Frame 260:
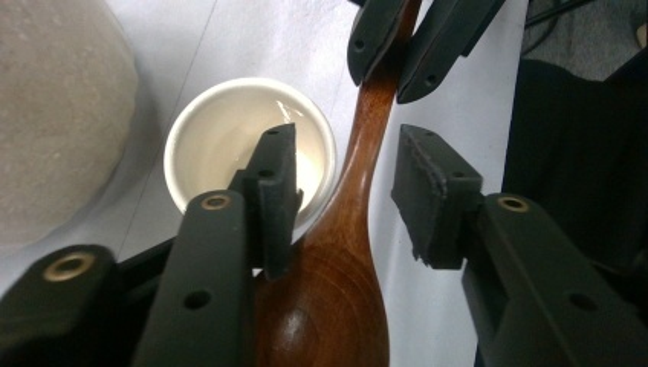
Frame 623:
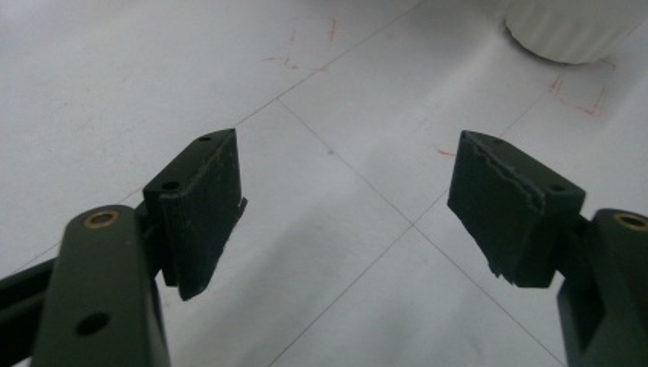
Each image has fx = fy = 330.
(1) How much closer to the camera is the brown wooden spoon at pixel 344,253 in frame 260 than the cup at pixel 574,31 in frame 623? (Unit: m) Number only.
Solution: 0.081
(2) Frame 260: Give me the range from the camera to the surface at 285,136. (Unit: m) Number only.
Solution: 0.101
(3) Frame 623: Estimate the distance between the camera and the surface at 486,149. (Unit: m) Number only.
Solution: 0.091
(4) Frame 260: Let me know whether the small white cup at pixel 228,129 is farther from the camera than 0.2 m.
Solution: no
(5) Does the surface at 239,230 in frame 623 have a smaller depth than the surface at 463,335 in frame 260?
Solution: yes
